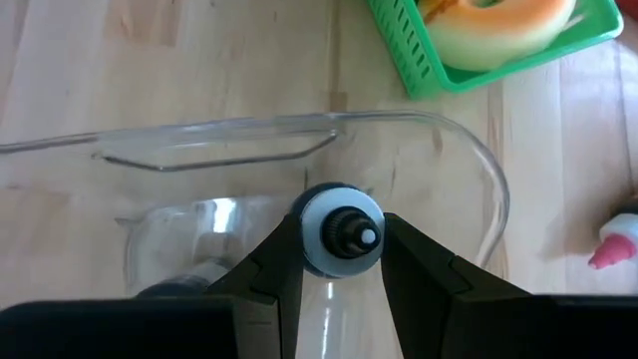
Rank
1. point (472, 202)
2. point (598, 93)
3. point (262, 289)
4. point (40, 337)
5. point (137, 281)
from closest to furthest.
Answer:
point (40, 337) → point (262, 289) → point (137, 281) → point (472, 202) → point (598, 93)

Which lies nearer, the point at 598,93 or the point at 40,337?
the point at 40,337

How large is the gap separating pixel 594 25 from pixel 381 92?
0.12 m

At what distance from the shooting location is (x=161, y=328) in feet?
0.11

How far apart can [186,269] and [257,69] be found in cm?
12.9

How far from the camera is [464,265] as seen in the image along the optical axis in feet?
0.23

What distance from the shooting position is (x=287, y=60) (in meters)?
0.21

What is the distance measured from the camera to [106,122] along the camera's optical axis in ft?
0.63

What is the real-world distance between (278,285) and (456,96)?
0.660 feet

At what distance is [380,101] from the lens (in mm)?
213

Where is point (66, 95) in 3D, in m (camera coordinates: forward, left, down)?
(0.191, 0.149, -0.048)

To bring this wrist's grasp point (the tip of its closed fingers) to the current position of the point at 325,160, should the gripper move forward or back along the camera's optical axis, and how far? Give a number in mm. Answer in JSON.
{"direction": "forward", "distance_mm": 94}

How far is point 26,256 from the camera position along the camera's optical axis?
177 millimetres

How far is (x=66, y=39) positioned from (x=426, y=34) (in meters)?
0.21

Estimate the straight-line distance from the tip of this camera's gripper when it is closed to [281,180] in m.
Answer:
0.10

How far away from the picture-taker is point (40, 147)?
0.18m

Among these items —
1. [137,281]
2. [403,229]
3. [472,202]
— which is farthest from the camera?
[472,202]

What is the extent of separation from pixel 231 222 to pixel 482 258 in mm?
160

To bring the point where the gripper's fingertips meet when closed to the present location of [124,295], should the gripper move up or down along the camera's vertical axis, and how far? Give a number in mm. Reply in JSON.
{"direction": "down", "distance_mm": 48}

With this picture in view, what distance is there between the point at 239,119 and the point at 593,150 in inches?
9.63

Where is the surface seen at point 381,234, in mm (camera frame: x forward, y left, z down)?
(94, -19, 17)

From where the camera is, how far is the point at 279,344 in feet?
0.21

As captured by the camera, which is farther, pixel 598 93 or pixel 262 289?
pixel 598 93

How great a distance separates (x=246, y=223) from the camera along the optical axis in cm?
19.3

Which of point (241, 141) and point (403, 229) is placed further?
point (241, 141)

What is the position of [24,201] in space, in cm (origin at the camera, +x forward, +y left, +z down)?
(18.1, 16.5, 1.4)

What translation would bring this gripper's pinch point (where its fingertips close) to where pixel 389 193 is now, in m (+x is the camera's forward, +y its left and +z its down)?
(0.096, -0.035, -0.008)
